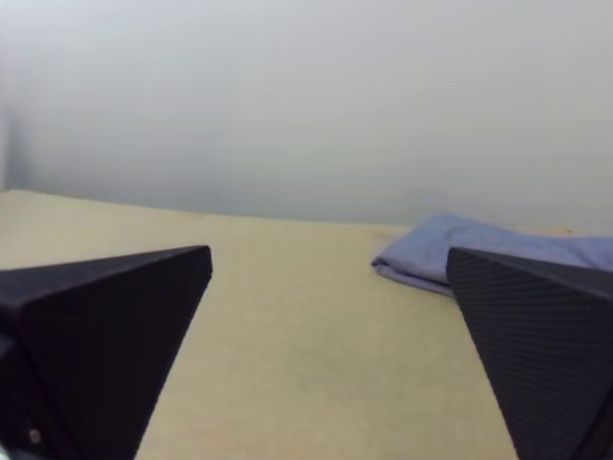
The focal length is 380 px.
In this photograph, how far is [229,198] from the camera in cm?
75.9

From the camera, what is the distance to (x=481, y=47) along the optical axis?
1.774 ft

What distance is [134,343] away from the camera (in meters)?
0.072

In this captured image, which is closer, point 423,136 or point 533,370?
point 533,370

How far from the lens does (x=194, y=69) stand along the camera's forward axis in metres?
0.683

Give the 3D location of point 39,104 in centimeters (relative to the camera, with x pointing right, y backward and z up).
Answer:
(-75.5, -83.3, 30.6)

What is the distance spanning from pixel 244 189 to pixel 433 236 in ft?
1.398

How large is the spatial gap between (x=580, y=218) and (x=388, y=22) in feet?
1.703

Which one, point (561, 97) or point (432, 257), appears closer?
point (432, 257)

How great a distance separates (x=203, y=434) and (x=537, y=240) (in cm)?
38.9

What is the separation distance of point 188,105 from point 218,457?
663mm

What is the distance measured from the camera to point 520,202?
62.0 cm

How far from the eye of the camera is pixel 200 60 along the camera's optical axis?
0.673 m

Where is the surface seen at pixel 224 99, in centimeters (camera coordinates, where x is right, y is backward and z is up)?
(-16.1, -68.9, 24.4)

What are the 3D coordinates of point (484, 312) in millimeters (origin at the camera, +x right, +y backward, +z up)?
(43, -86, -22)

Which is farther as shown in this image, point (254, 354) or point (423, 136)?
point (423, 136)

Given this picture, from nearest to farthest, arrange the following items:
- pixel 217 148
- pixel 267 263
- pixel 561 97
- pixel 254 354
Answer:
pixel 254 354, pixel 267 263, pixel 561 97, pixel 217 148

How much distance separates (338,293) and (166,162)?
541mm

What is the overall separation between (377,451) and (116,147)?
2.705ft

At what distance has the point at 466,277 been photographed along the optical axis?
9.6cm

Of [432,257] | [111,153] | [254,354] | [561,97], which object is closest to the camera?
[254,354]

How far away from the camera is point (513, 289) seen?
0.237 feet

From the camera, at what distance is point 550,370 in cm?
5.9
